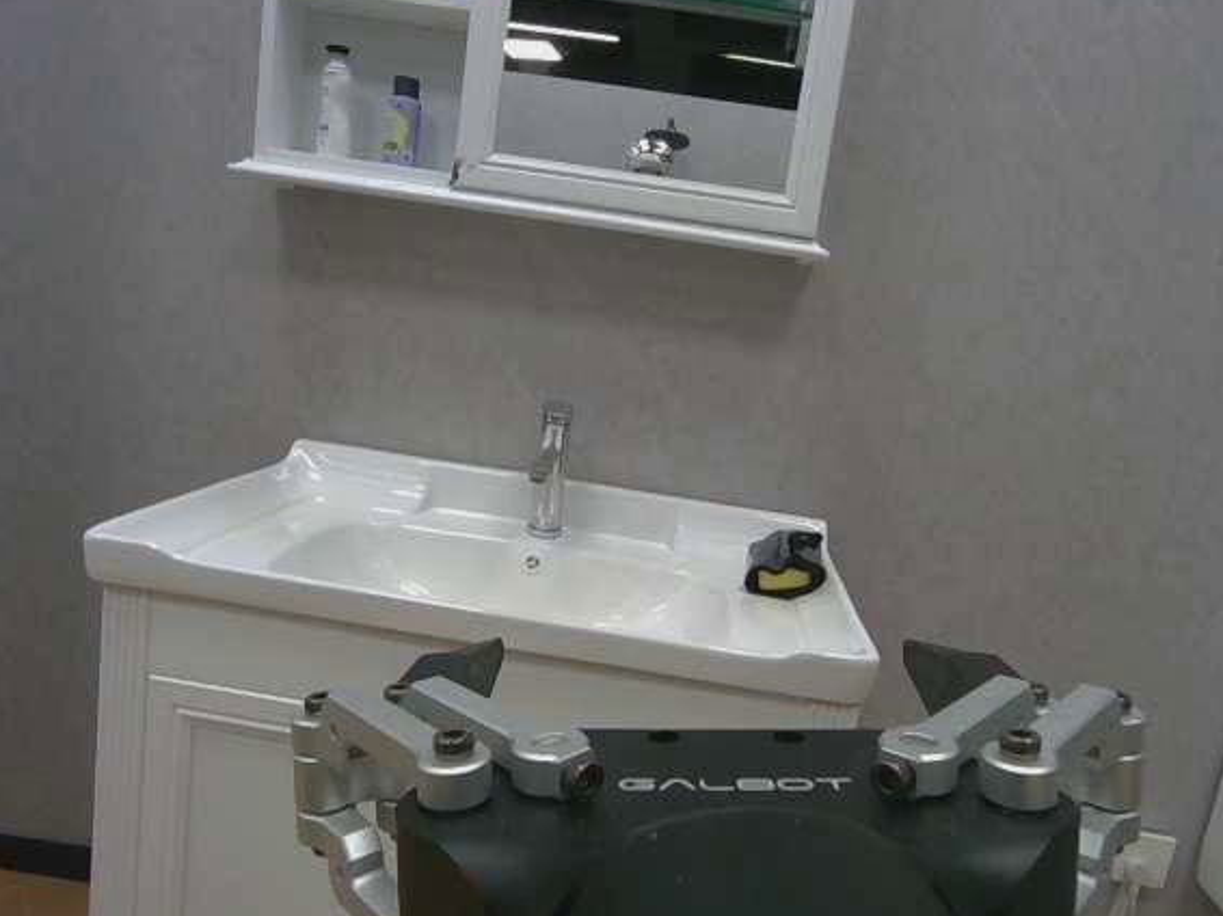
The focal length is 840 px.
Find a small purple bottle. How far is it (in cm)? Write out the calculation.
Pixel: (402, 109)
Edges: (399, 162), (406, 76)
Size in the image = sqrt((406 - 399)^2 + (162 - 76)^2) = 86 px
True size: about 11.5 cm
Distance from the camera = focal length * true size / size in the image = 840 * 11.5 / 86 = 112.3 cm
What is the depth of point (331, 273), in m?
1.233
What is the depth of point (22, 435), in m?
1.308
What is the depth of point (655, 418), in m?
1.245
